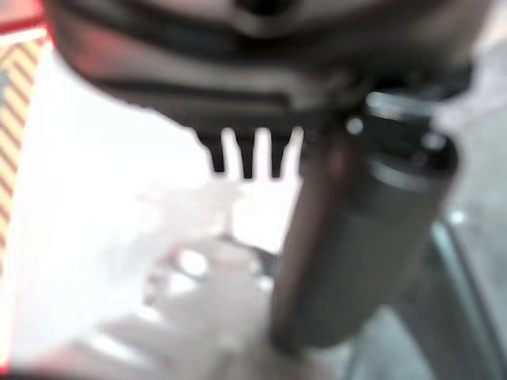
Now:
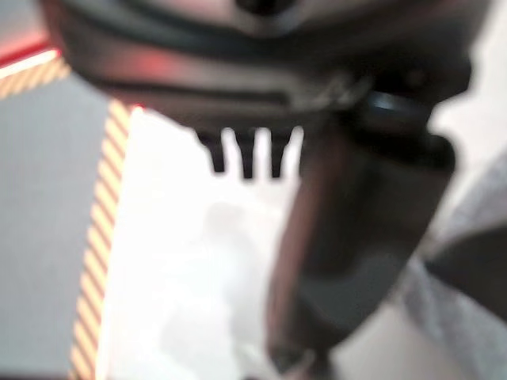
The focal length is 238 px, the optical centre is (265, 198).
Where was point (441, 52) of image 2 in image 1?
on the gripper
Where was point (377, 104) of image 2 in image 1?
on the gripper
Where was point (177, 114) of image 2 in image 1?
on the gripper
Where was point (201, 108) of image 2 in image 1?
on the gripper
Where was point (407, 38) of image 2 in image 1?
on the gripper
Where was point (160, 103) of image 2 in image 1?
on the gripper
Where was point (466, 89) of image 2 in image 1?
on the gripper
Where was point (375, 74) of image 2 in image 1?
on the gripper
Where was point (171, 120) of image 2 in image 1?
on the gripper
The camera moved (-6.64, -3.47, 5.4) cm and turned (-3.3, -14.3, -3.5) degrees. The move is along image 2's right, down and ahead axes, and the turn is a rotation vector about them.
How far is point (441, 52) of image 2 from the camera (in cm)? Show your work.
Match in image 1: it moves with the camera, so can't triangulate
Depth: about 4.1 cm
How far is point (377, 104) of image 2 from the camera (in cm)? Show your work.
Match in image 1: it moves with the camera, so can't triangulate
Depth: about 5.2 cm
